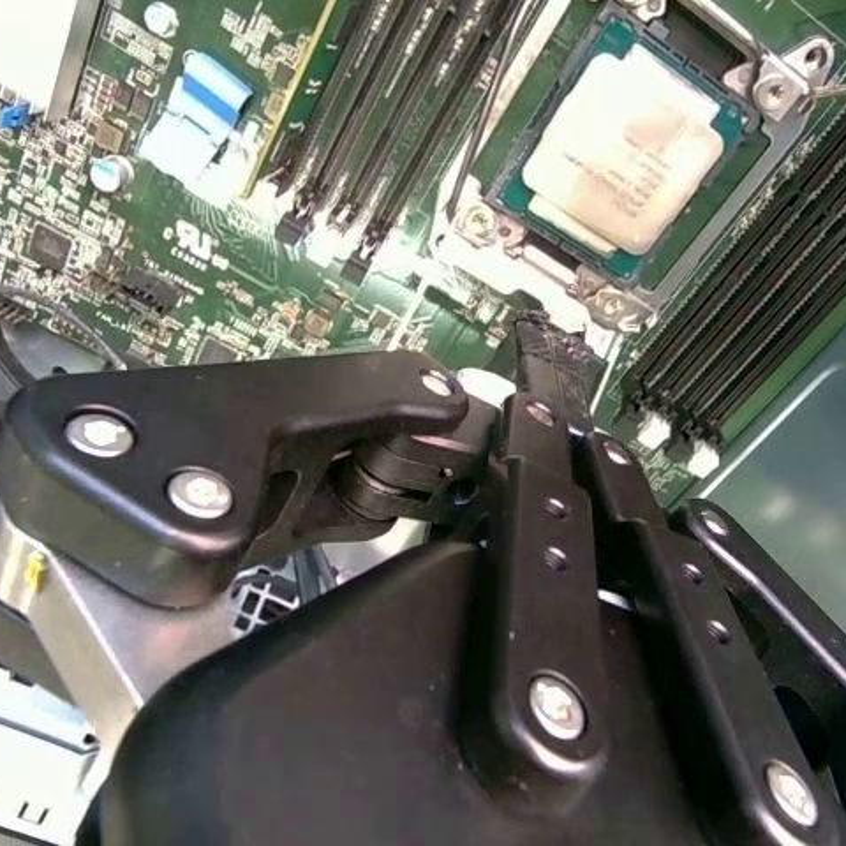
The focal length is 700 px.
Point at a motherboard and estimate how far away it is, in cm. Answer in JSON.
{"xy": [318, 194], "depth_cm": 19.5}
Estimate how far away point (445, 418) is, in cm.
11.0
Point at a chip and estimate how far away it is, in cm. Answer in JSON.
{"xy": [48, 247], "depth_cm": 21.3}
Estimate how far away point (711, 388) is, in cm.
22.6
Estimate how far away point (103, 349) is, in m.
0.230
